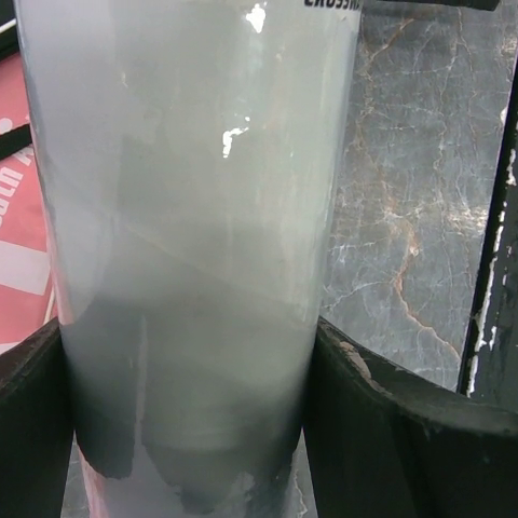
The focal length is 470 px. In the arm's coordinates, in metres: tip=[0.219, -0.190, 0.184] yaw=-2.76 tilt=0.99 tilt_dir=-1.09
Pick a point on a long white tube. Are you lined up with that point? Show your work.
Long white tube: at (186, 216)
Going straight down, the gripper lands at: (190, 318)
Offset right in the image ≈ 0.011 m
Offset up in the image ≈ 0.018 m
Image right, in the arm's axes = (cos(yaw), sin(yaw)) = (cos(-2.76), sin(-2.76)) = (-0.928, -0.372)
Image up, in the arm's axes = (-sin(yaw), cos(yaw)) = (0.372, -0.928)
Move = offset right × image right + offset up × image up = 0.011 × (-0.928, -0.372) + 0.018 × (0.372, -0.928) = (-0.004, -0.021) m
Goal = tip + move = (0.219, -0.190) + (-0.004, -0.021) = (0.215, -0.211) m
Length of the move = √((-0.004)² + (-0.021)²) = 0.021 m
Lined up (within 0.02 m)? 0.021 ≥ 0.02, so no
